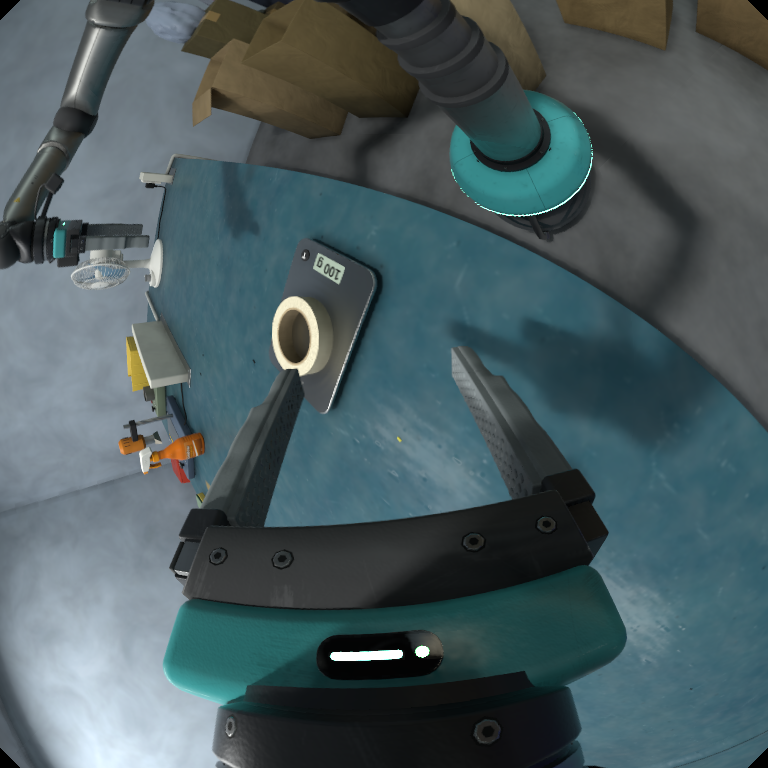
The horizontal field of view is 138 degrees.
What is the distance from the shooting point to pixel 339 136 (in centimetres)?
128.9

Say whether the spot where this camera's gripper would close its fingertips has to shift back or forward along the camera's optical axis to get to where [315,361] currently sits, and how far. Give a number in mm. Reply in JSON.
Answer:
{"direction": "forward", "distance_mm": 243}

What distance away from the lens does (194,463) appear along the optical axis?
3.413 feet

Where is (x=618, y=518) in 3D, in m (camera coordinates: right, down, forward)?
(0.237, 0.136, 0.241)

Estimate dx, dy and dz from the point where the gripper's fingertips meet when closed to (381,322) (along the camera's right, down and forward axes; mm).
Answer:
(1, -69, 217)

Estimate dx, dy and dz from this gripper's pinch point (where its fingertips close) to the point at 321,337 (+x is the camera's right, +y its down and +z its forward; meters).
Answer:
(-0.076, -0.053, 0.232)

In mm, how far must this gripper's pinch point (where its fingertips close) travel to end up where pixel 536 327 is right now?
187

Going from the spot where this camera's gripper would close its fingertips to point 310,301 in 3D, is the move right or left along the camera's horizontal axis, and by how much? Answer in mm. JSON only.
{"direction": "left", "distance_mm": 94}

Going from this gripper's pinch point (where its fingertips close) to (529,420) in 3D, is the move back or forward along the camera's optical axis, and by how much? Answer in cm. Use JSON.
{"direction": "back", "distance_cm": 6.9}

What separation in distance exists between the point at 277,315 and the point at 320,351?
0.10 m

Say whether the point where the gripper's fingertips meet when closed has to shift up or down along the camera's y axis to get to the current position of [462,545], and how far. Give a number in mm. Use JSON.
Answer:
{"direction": "down", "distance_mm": 37}

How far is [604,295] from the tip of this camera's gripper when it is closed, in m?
0.22

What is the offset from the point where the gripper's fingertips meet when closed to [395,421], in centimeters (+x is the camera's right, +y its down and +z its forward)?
(1.9, 5.4, 23.0)

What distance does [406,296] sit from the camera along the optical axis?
0.36 m

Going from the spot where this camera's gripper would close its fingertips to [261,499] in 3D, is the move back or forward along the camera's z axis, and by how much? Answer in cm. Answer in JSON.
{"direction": "back", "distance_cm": 7.3}

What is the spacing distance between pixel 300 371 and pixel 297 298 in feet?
0.33

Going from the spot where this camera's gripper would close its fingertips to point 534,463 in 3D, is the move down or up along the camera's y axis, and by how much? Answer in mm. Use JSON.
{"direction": "down", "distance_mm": 29}

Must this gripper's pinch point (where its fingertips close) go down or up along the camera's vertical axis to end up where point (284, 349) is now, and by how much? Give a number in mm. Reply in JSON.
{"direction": "up", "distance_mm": 45}

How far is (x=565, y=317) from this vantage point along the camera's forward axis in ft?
0.83

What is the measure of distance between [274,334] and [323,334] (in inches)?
4.14
